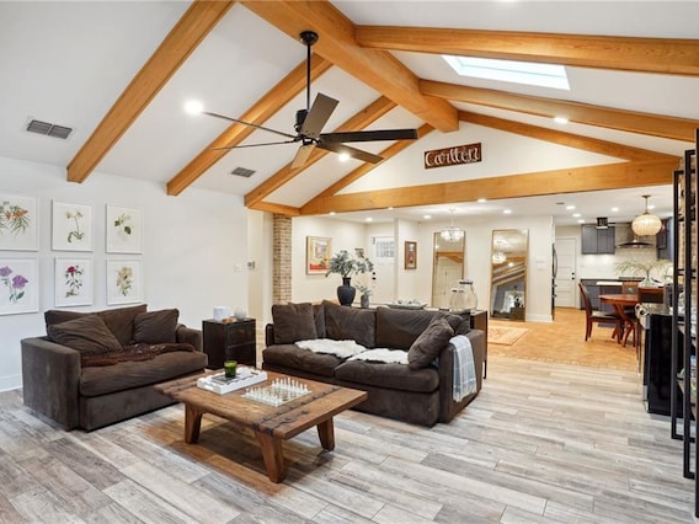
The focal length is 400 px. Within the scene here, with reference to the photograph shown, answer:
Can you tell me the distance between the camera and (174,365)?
12.6 feet

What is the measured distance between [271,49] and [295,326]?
2.88m

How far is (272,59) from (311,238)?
542 cm

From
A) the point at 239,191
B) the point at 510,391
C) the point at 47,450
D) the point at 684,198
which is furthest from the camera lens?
the point at 239,191

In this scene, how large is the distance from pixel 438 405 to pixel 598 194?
4.76 meters

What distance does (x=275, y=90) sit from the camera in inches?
182

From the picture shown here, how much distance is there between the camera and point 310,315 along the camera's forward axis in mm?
4737

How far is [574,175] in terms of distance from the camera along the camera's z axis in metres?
5.30

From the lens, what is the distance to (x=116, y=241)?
209 inches

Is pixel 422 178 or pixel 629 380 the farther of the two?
pixel 422 178

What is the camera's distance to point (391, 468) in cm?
266

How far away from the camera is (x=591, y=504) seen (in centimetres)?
225

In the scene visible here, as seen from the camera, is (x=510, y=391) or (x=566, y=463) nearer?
(x=566, y=463)

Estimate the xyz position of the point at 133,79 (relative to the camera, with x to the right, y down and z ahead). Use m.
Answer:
(-2.02, -1.71, 3.84)

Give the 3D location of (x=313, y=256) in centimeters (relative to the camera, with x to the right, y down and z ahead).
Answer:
(-83, -13, 939)

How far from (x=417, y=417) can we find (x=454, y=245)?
711cm

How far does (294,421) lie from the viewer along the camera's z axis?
94.9 inches

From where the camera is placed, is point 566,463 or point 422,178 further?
point 422,178

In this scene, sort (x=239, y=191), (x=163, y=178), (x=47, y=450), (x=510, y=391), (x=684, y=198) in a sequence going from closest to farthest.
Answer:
(x=684, y=198)
(x=47, y=450)
(x=510, y=391)
(x=163, y=178)
(x=239, y=191)

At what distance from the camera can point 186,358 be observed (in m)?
3.98

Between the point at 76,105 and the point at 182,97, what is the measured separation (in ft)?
3.17

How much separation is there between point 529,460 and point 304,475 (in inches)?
60.8

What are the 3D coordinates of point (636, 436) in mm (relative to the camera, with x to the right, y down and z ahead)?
(2261, 1369, 3109)
